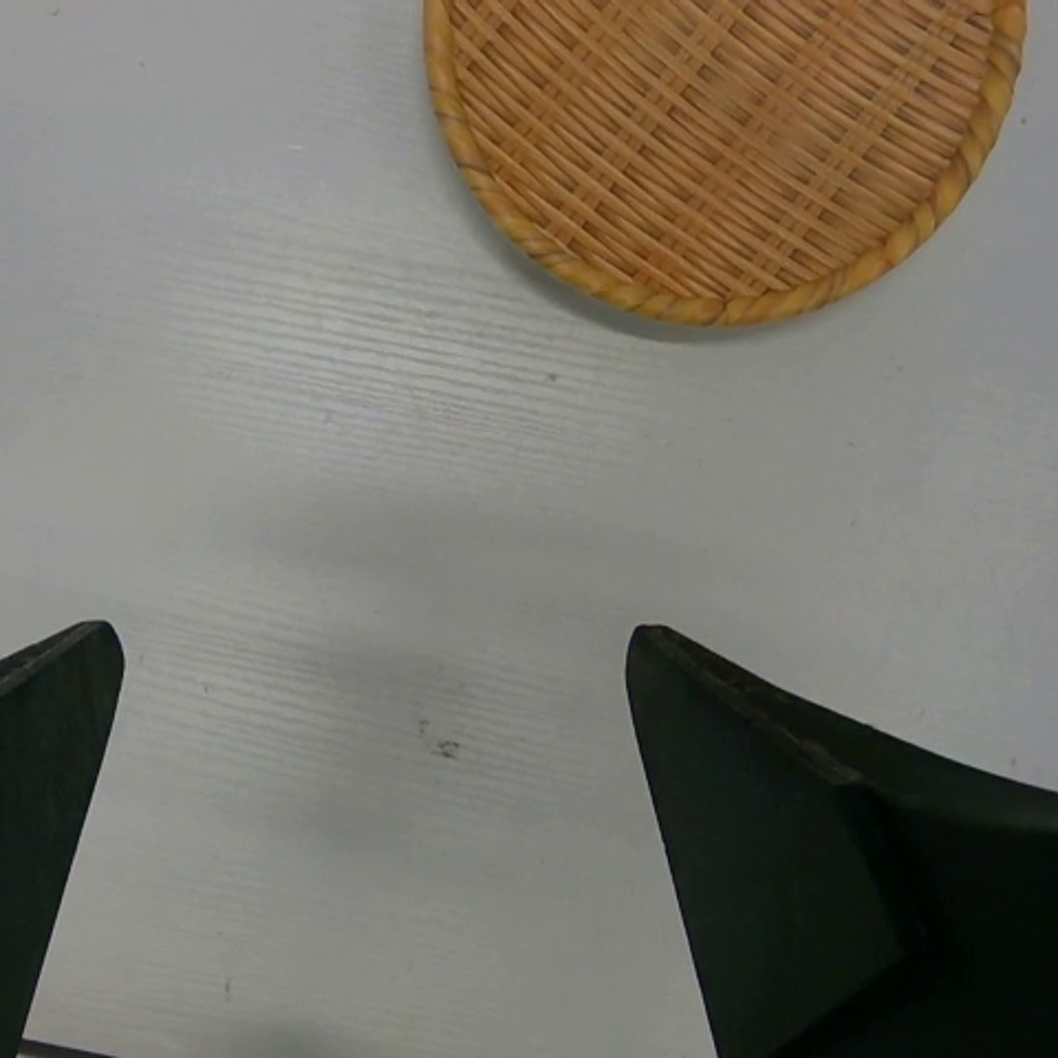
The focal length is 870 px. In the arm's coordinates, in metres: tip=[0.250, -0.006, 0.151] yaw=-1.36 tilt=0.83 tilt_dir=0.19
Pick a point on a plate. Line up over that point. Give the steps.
Plate: at (724, 133)
Where the gripper would land: (383, 569)
Gap right in the picture ≈ 0.105 m
Gap up in the picture ≈ 0.135 m
Picture right, in the arm's axes = (cos(yaw), sin(yaw)) = (cos(-1.36), sin(-1.36)) = (0.209, -0.978)
Picture up, in the arm's axes = (-sin(yaw), cos(yaw)) = (0.978, 0.209)
Move = gap right * picture right + gap up * picture up = 0.105 * (0.209, -0.978) + 0.135 * (0.978, 0.209) = (0.154, -0.074) m
New position = tip + move = (0.250, -0.006) + (0.154, -0.074) = (0.404, -0.080) m
Length of the move = sqrt(0.154^2 + (-0.074)^2) = 0.171 m
Already lined up (within 0.02 m)? 0.171 >= 0.02, so no
